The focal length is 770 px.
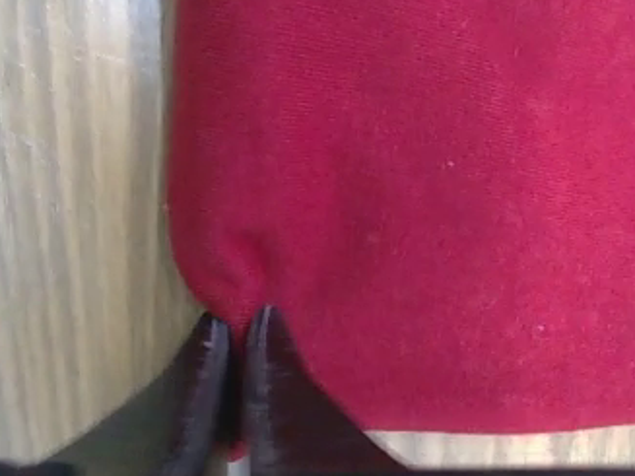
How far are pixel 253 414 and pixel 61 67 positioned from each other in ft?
0.247

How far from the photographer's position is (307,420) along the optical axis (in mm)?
91

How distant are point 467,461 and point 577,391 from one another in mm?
29

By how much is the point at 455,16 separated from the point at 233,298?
0.065m

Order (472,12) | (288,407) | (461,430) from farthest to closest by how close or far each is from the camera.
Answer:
(461,430) → (472,12) → (288,407)

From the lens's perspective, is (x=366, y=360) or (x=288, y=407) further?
(x=366, y=360)

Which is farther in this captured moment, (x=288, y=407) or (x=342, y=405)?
(x=342, y=405)

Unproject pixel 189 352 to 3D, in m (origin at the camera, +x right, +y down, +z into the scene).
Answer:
(-0.020, 0.018, 0.118)

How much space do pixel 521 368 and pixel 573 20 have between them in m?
0.068

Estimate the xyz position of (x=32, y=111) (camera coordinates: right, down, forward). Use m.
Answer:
(-0.051, -0.022, 0.133)

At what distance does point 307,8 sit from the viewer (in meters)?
0.133

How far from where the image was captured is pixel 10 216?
0.135 meters

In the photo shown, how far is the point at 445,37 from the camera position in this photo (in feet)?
0.456

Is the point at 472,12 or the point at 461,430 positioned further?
the point at 461,430

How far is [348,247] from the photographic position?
0.473 ft

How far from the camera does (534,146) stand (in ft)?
0.482

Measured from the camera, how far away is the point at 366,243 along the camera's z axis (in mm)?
144

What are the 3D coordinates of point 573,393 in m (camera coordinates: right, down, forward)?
(0.053, 0.032, 0.164)

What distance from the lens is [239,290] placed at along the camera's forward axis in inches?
5.54

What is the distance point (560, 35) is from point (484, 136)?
2.4 centimetres

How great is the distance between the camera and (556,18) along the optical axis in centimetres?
14.4

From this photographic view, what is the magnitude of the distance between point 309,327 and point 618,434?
8.4 centimetres

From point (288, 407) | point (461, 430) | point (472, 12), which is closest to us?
point (288, 407)
